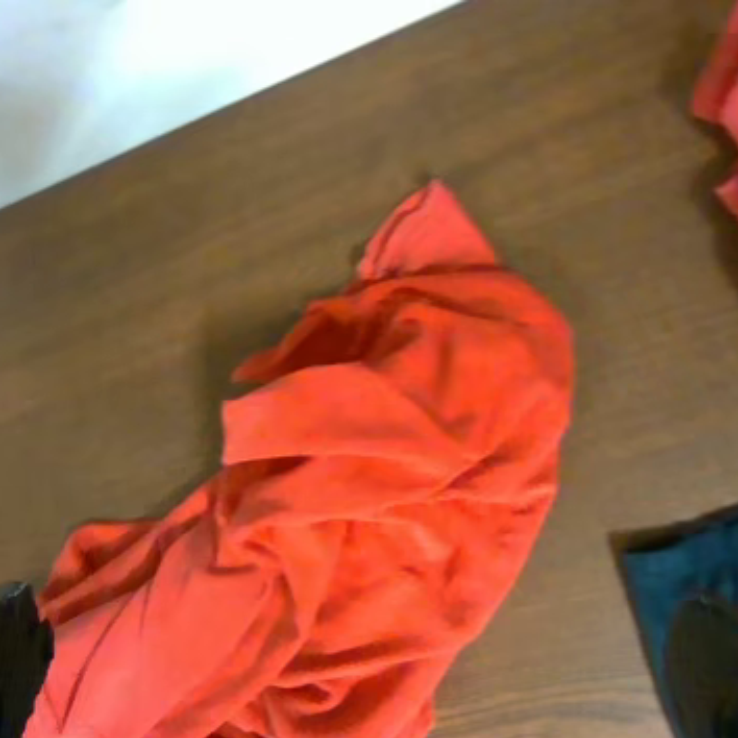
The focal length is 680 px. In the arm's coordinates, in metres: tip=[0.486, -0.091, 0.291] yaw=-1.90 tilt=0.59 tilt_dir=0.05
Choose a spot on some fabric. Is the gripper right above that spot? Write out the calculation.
Fabric: pixel (265, 618)
Where the gripper would land: (479, 502)
Gap right in the image ≈ -0.113 m
Gap up in the image ≈ -0.064 m
Image right, in the arm's axes = (cos(yaw), sin(yaw)) = (cos(-1.90), sin(-1.90)) = (-0.323, -0.946)
Image up, in the arm's axes = (-sin(yaw), cos(yaw)) = (0.946, -0.323)
Move = gap right × image right + gap up × image up = -0.113 × (-0.323, -0.946) + (-0.064) × (0.946, -0.323) = (-0.024, 0.128) m
Goal = tip + move = (0.486, -0.091) + (-0.024, 0.128) = (0.462, 0.037) m
Distance to move = √((-0.024)² + 0.128²) = 0.130 m
Lined up (within 0.02 m)? 0.130 ≥ 0.02, so no
